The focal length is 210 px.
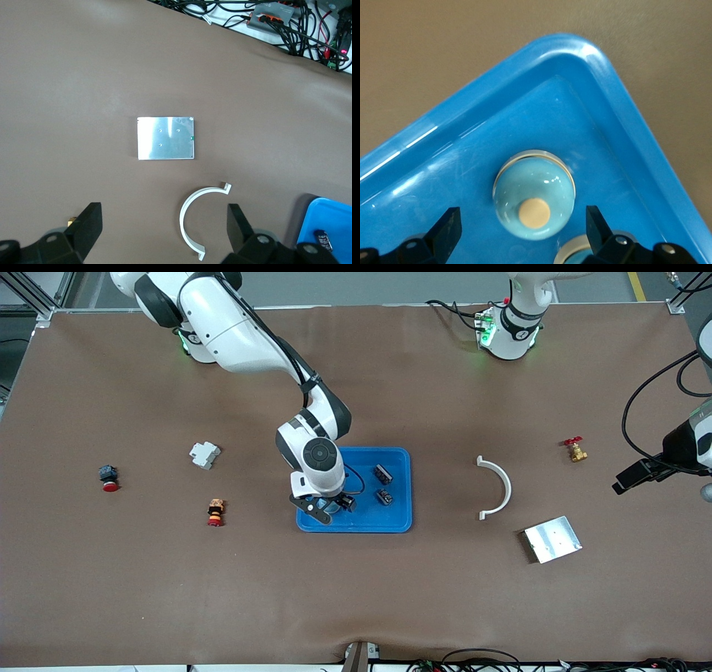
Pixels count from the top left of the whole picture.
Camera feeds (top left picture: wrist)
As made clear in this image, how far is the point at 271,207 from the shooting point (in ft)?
1.82

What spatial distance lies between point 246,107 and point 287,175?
0.21m

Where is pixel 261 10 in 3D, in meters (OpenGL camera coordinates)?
(0.205, 0.304, -0.520)

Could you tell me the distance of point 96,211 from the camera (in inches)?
5.52

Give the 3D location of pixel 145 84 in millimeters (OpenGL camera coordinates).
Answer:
(-81, 125, -532)

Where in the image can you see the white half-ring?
[182,218]

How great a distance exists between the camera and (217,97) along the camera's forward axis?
21.46 inches

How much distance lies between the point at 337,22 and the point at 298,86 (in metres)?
0.21

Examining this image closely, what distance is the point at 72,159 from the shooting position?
0.52m

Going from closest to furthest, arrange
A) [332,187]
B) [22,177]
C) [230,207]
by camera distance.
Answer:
[230,207], [22,177], [332,187]

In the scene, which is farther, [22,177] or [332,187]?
[332,187]

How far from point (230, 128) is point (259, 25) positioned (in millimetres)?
268

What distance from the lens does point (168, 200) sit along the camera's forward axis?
53.6 centimetres

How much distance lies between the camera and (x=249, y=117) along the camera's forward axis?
55.1 cm

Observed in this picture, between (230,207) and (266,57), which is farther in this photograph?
(266,57)

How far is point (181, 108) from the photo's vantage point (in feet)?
1.77

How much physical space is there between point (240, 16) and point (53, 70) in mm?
491

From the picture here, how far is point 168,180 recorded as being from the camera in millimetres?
536
